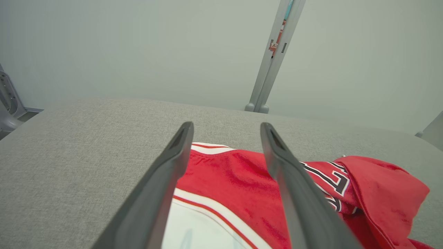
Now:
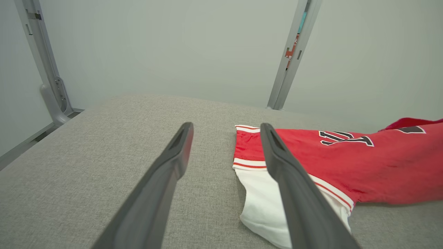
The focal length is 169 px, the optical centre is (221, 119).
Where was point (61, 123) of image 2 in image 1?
[11, 128]
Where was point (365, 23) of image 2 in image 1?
[354, 15]
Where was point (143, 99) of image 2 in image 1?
[96, 107]
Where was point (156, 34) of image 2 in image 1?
[118, 20]
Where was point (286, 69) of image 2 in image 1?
[269, 63]
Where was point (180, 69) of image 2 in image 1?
[150, 62]
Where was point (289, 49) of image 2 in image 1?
[273, 41]
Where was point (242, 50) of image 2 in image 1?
[221, 41]
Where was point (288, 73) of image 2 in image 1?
[271, 68]
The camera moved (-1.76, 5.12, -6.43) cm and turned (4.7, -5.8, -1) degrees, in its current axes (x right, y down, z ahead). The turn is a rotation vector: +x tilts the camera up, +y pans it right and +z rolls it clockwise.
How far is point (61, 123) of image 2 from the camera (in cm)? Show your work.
Match in image 1: (11, 128)
Lens distortion: too large to triangulate
Estimated depth ≈ 69.2 cm
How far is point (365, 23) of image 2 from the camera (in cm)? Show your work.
Match in image 1: (354, 15)
Lens distortion: too large to triangulate
Estimated depth ≈ 58.9 cm
